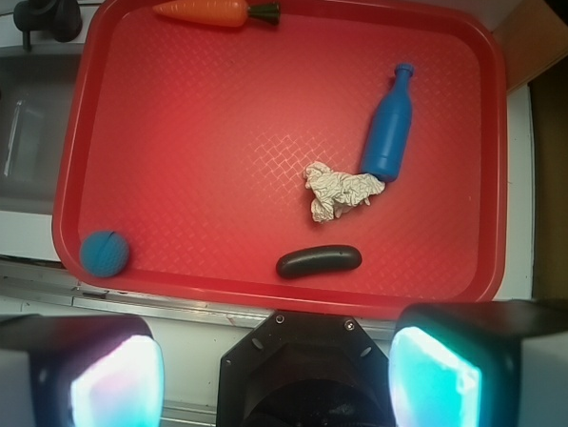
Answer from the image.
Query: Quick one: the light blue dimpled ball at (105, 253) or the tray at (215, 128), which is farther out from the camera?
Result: I think the tray.
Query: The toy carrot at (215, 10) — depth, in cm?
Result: Close to 29.3 cm.
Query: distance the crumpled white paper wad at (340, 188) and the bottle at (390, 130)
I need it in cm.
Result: Close to 6.9 cm.
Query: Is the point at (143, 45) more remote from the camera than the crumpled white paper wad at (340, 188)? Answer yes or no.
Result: Yes.
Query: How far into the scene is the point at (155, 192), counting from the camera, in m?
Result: Approximately 0.287 m.
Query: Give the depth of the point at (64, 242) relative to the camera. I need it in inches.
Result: I'd say 10.5 in.
